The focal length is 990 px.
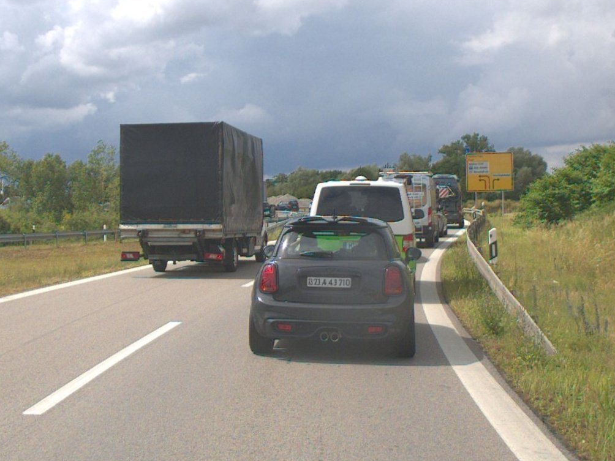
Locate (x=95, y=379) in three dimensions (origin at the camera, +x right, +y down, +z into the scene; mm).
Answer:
(-1904, 1269, 8810)

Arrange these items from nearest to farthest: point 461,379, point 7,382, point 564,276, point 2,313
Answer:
point 7,382 → point 461,379 → point 2,313 → point 564,276

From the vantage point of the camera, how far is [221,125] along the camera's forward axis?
20.9 m

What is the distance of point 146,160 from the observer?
20991 millimetres

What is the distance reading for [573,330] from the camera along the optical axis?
36.8ft

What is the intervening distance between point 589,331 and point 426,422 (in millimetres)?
4271

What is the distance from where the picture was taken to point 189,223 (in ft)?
68.5

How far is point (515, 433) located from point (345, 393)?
1.76 meters

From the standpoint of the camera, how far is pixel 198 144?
824 inches

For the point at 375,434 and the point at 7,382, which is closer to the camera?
the point at 375,434

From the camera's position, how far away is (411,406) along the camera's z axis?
7.83 meters

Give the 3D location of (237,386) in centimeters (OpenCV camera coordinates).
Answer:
(-61, 129, 864)

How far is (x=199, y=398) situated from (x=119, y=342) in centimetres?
347

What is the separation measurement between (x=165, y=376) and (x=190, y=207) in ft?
39.7

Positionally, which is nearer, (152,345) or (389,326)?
(389,326)

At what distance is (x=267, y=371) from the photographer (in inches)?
368

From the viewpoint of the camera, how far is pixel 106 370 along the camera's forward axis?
9332 mm

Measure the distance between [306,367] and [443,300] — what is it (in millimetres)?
7180

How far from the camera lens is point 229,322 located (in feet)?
43.6

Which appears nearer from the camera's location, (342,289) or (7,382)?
(7,382)

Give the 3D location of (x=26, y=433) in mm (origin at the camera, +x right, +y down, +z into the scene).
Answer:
(-1891, 1304, 6607)

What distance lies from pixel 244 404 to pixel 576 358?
3321 millimetres

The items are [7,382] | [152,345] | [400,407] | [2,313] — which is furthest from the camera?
[2,313]
